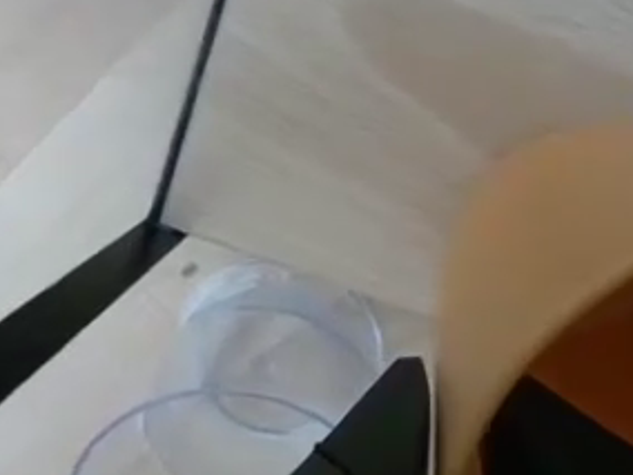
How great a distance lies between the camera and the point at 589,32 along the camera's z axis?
0.495ft

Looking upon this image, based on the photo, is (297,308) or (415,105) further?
(297,308)

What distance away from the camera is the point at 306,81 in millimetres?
160

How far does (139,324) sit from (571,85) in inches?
5.77

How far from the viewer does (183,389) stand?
0.774 ft

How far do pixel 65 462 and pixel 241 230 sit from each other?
0.128m

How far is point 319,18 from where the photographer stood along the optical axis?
15.5cm

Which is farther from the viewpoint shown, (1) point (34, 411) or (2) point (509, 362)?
(1) point (34, 411)

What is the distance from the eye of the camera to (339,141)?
16.4 centimetres

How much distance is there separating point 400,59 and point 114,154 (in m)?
0.095

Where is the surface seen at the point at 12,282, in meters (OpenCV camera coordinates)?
(-0.092, 0.014, 0.229)

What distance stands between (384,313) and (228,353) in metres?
0.051

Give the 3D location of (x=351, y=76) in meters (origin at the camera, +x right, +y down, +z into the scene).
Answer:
(0.008, -0.035, 0.159)

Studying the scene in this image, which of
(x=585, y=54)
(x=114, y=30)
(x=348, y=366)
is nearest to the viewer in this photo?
(x=585, y=54)

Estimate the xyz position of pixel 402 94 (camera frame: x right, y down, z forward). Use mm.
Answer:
(19, -31, 159)

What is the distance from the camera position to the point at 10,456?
25.0cm

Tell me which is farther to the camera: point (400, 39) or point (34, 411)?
point (34, 411)

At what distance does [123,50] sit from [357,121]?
0.255ft

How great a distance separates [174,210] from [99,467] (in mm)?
121

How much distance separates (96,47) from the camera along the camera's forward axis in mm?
204

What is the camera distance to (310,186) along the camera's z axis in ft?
0.550

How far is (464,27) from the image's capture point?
0.153 m

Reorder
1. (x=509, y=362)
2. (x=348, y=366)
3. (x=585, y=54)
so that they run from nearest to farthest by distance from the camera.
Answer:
(x=509, y=362) < (x=585, y=54) < (x=348, y=366)
